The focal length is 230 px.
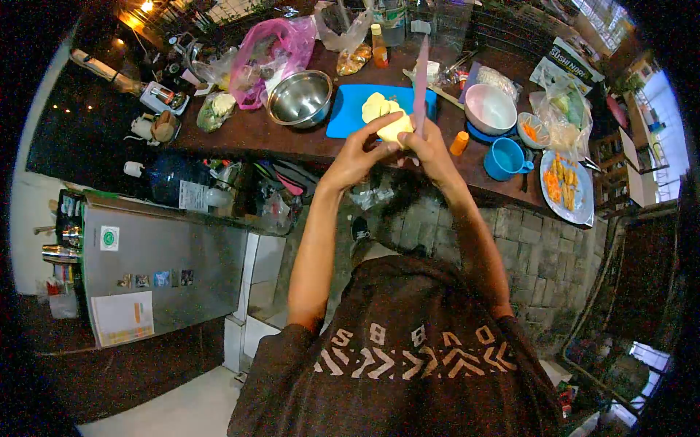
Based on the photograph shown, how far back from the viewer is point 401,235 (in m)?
1.443

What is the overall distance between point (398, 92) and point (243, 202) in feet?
3.555

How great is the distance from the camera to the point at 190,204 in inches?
39.65

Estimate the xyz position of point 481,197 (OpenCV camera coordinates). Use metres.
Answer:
(0.923, -0.201, 1.419)

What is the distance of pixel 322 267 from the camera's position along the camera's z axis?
37.8 centimetres

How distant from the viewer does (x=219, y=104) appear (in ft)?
2.110

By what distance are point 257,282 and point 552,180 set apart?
150.8cm

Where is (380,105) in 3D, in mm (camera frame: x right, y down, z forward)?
(71, -317, 530)

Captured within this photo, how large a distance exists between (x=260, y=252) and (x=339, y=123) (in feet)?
3.259

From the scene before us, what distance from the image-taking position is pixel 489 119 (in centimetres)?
48.6

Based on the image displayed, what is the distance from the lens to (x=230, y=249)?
46.23 inches

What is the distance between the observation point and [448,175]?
31.4cm

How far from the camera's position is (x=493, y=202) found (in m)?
1.430

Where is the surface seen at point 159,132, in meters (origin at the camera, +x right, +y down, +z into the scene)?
(-1.007, -0.483, 0.762)

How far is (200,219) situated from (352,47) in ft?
3.747

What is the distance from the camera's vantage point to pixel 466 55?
0.502m
